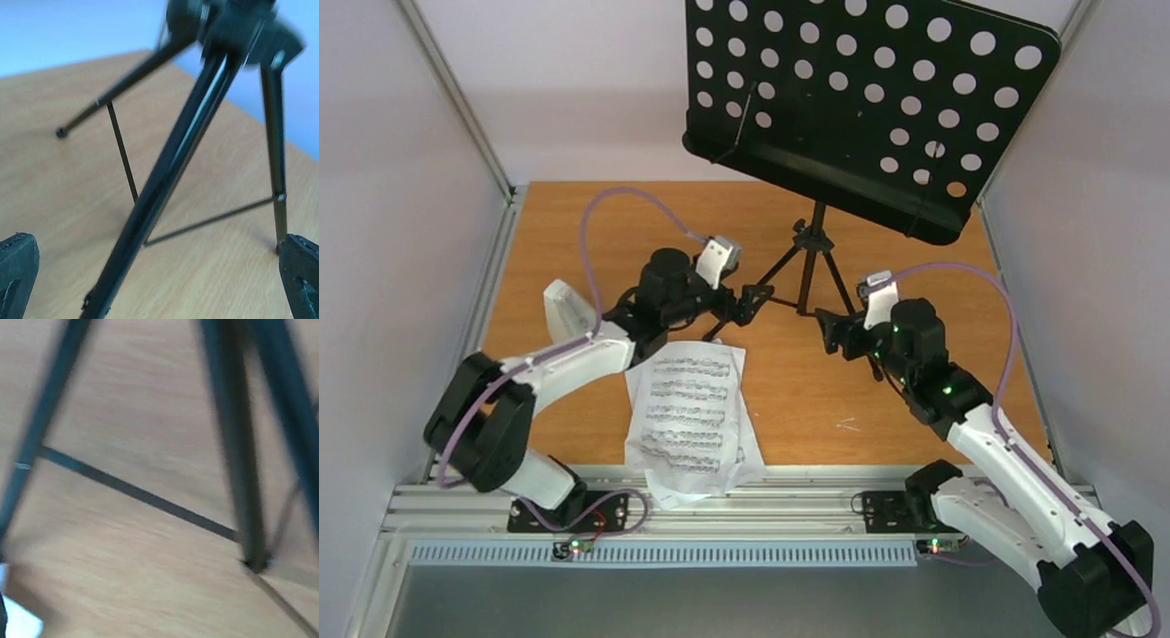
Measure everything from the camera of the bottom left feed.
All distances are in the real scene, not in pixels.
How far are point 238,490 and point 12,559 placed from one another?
21.5cm

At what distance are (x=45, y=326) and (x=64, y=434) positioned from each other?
19.8 cm

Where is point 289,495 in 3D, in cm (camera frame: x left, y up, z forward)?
(-10.1, -1.3, 35.5)

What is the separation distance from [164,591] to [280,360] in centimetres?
23.4

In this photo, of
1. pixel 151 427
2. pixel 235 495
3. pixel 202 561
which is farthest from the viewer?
pixel 151 427

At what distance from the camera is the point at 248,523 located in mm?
269

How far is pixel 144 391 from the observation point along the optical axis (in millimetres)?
464

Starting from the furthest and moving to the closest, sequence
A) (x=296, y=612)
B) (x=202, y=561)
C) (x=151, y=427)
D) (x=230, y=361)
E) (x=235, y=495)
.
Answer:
(x=151, y=427)
(x=202, y=561)
(x=296, y=612)
(x=235, y=495)
(x=230, y=361)

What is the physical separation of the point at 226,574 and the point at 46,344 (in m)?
0.365

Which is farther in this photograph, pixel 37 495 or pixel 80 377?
pixel 80 377

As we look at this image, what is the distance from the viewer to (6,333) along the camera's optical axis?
58.8 centimetres

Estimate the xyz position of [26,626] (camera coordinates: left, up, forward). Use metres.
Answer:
(0.087, -0.098, 0.322)

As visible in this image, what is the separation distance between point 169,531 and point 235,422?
173 millimetres

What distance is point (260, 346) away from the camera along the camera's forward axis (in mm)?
132

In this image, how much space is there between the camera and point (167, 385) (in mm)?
463

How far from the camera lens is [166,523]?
0.366 metres

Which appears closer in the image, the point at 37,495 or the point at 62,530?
the point at 62,530

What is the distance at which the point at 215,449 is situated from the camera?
1.311 feet

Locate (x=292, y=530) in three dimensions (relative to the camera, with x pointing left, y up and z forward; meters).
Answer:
(-0.097, -0.038, 0.337)

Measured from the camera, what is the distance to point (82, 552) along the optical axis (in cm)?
36.9

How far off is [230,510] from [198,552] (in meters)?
0.042

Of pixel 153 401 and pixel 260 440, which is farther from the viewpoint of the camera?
pixel 153 401

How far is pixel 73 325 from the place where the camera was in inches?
7.48
